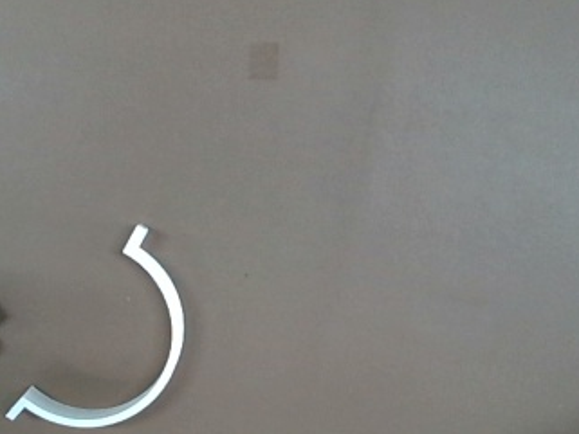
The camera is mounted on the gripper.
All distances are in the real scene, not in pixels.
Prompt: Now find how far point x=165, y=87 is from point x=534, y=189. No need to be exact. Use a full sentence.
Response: The real-world distance between point x=534, y=189 and point x=165, y=87 is approximately 31 cm.

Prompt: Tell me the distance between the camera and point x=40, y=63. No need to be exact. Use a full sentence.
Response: Looking through the camera, point x=40, y=63 is about 56 cm away.

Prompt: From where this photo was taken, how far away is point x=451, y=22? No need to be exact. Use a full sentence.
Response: The camera sees point x=451, y=22 at a depth of 58 cm.

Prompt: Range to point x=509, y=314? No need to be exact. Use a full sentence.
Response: Measured from the camera, point x=509, y=314 is 59 cm away.

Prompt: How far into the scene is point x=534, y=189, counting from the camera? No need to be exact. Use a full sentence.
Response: Along the camera's viewing axis, point x=534, y=189 is 59 cm out.

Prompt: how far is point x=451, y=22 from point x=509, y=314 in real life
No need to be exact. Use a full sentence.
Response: Between point x=509, y=314 and point x=451, y=22, the distance is 24 cm.

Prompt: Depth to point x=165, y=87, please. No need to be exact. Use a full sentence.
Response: Point x=165, y=87 has a depth from the camera of 57 cm.

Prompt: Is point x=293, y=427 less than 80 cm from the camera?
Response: Yes

